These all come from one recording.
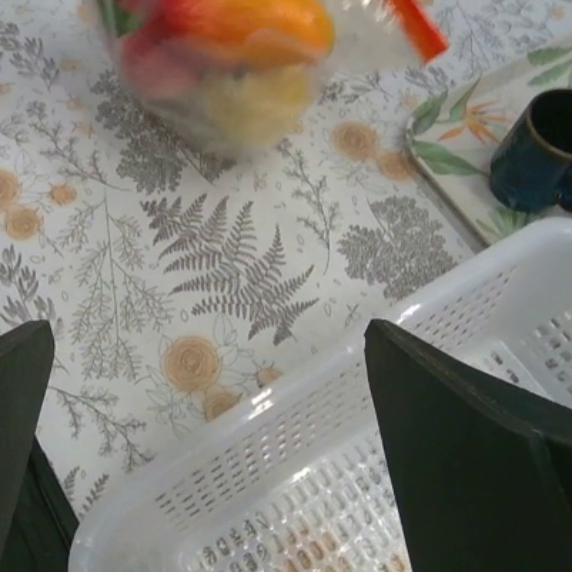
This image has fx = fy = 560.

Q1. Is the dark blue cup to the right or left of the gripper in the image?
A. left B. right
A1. B

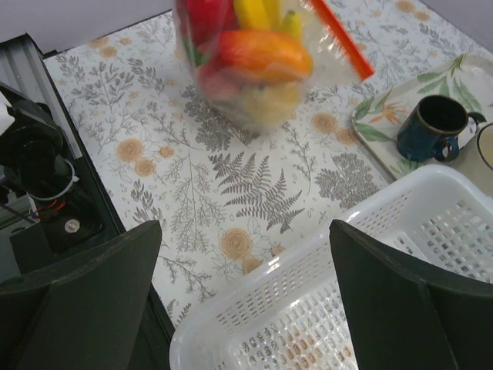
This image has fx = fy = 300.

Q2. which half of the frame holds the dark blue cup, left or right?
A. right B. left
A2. A

